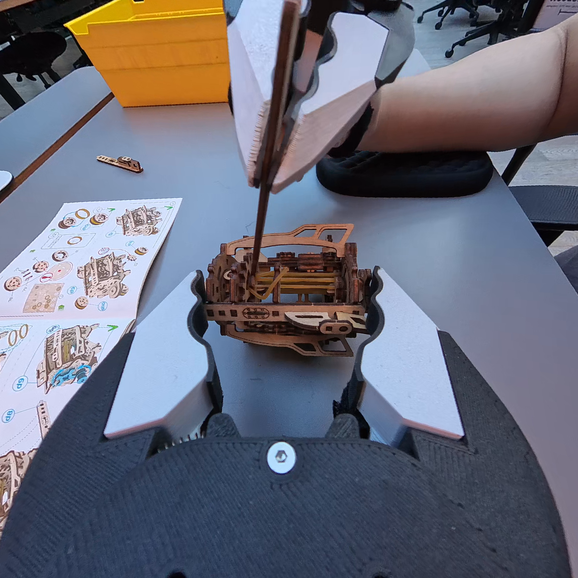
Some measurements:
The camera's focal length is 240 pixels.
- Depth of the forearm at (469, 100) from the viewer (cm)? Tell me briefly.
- The depth of the forearm at (469, 100) is 23 cm.
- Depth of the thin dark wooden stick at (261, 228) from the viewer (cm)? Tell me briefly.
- The depth of the thin dark wooden stick at (261, 228) is 11 cm.
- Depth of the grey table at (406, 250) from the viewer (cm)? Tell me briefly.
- The depth of the grey table at (406, 250) is 22 cm.
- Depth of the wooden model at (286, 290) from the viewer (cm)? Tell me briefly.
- The depth of the wooden model at (286, 290) is 14 cm.
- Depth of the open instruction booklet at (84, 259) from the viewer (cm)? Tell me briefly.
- The depth of the open instruction booklet at (84, 259) is 23 cm.
